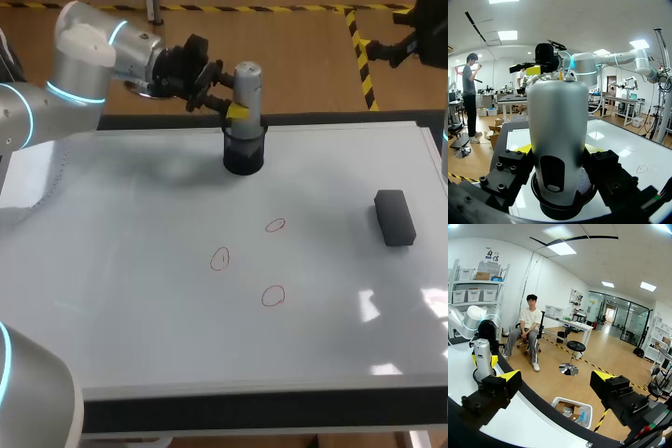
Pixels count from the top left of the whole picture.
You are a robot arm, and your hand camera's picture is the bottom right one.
| sensor-to-point (633,340) distance | 4.8 meters |
| point (500,295) camera depth | 1.9 meters |
| distance from the probe @ (483,359) to point (500,295) | 2.3 meters |
| sensor-to-probe @ (483,359) distance | 0.2 meters |
| 3D distance between point (596,357) and point (605,364) | 0.3 meters |
| Distance (point (615,355), point (485,278)) | 4.0 meters |
| nearer item, point (605,364) vs point (592,350) | point (605,364) |
